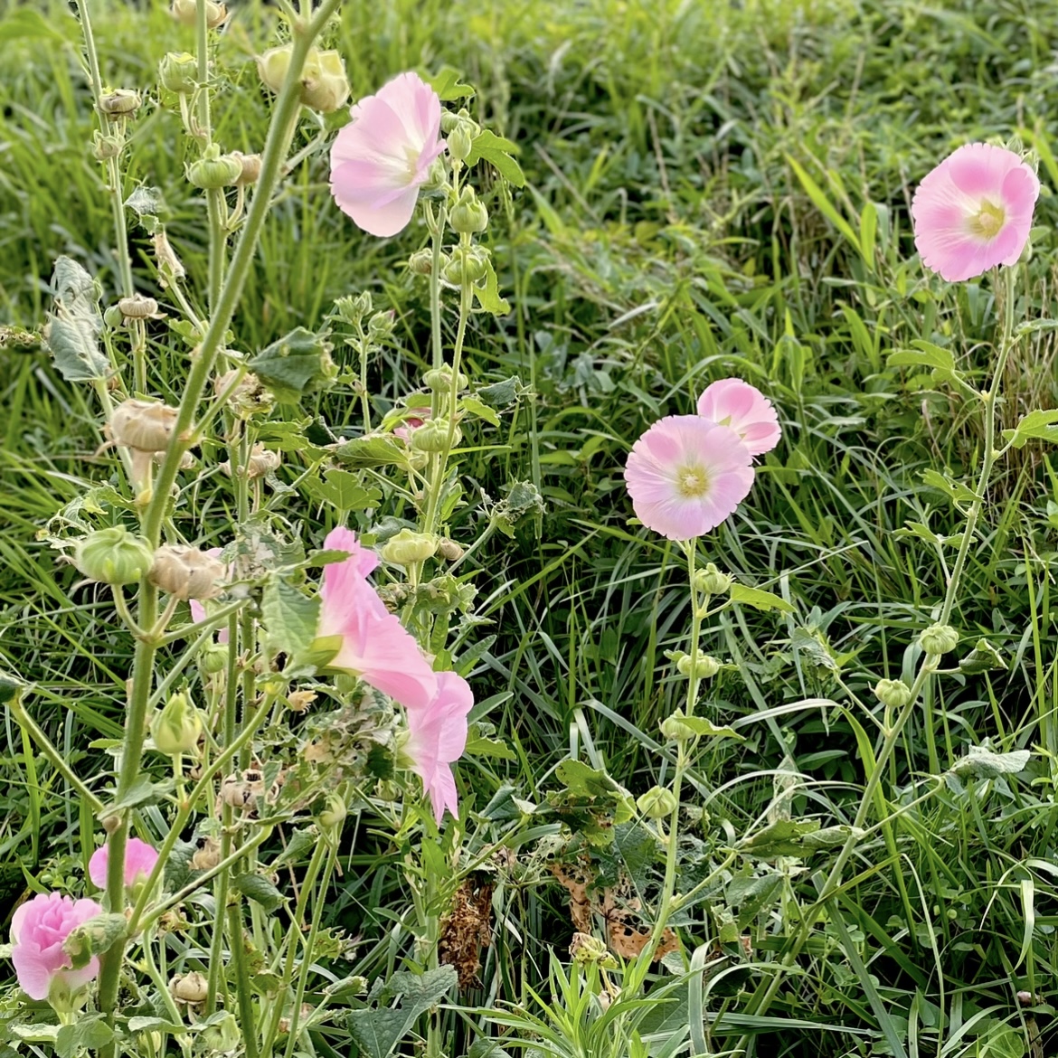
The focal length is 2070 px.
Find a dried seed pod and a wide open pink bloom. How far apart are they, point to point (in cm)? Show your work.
Dried seed pod: at (186, 571), depth ≈ 90.5 cm
Wide open pink bloom: at (369, 628), depth ≈ 93.5 cm
Difference across the image ≈ 8.2 cm
Depth difference = 93.5 - 90.5 = 3.0 cm
Straight-line distance = sqrt(difference across the image^2 + depth difference^2) = sqrt(8.2^2 + 3.0^2) = 8.7 cm
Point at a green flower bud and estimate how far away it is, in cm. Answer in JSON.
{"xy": [113, 555], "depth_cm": 88.2}
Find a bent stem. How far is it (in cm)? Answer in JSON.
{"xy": [920, 679], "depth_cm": 124.0}
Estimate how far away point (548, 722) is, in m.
1.575
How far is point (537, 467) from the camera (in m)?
1.684
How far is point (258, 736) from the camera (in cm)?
108.9
